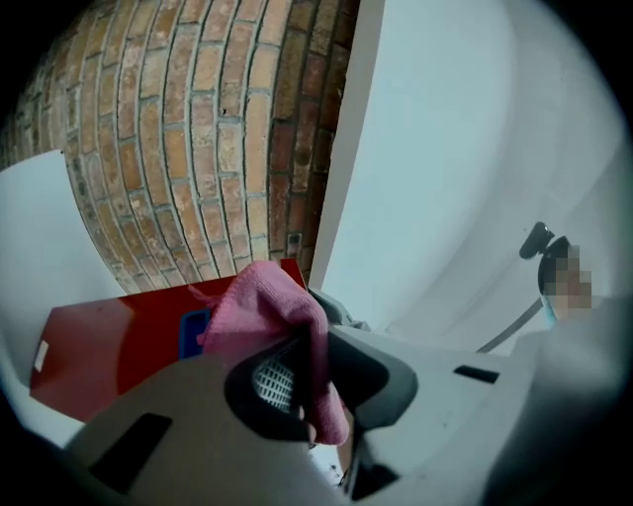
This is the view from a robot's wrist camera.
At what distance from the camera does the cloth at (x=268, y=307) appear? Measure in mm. 104 mm.
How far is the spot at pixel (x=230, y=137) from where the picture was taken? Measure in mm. 248 mm.
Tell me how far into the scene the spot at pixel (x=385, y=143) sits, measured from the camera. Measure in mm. Somewhere near 250 mm.
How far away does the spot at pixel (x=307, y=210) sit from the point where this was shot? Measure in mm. 444 mm or so.
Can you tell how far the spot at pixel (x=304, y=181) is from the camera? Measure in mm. About 382 mm.
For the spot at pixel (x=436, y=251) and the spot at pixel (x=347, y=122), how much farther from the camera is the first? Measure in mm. Around 601 mm deeper.
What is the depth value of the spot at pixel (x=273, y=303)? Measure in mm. I'd say 103 mm.
